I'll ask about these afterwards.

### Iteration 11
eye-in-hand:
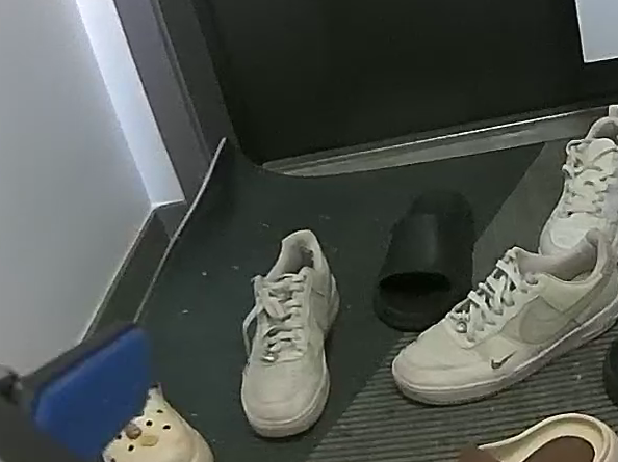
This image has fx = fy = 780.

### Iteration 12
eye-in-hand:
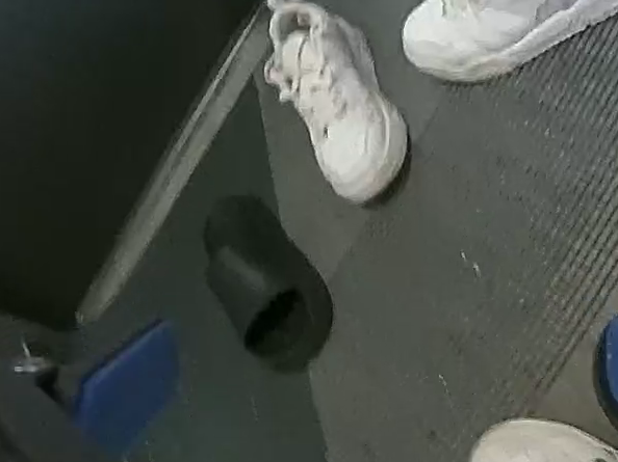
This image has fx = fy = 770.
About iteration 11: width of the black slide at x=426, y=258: 11.8 centimeters
